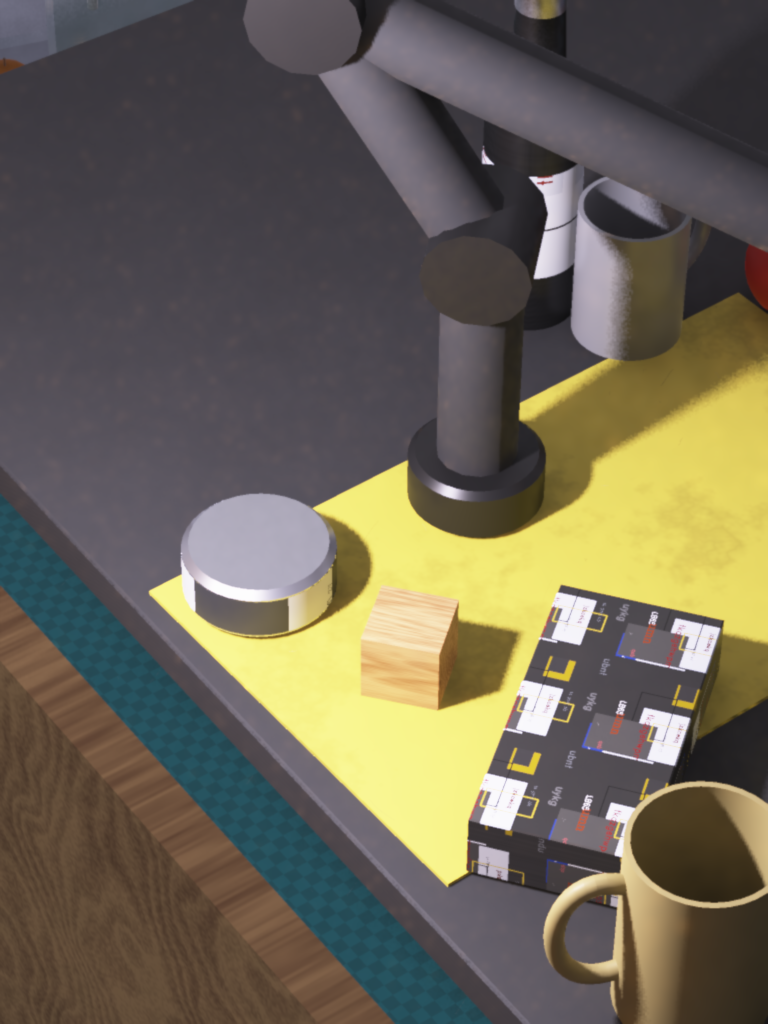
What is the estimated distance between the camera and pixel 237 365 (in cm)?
188.6

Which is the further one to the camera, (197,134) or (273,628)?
(197,134)

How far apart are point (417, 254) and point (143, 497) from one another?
27.5cm

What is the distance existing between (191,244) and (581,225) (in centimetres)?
26.6

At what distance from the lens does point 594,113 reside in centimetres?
159.1

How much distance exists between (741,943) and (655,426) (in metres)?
0.460

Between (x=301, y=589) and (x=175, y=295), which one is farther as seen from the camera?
(x=175, y=295)

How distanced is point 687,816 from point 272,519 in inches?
13.27

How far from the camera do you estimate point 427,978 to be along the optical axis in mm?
2747

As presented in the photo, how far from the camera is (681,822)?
4.942 feet

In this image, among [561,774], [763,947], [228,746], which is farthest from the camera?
[228,746]

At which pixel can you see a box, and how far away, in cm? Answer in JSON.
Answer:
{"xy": [591, 737], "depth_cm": 160.6}

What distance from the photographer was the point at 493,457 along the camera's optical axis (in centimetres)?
175.1

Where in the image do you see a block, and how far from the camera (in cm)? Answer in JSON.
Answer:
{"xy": [409, 647], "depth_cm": 164.9}

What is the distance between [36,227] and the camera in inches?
78.10

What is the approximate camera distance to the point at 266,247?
1970 mm

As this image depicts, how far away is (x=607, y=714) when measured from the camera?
1.618 metres

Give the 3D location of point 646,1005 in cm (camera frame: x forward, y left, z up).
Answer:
(149.7, -12.4, -23.4)

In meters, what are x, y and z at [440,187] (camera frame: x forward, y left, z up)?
(1.630, -0.029, 0.167)
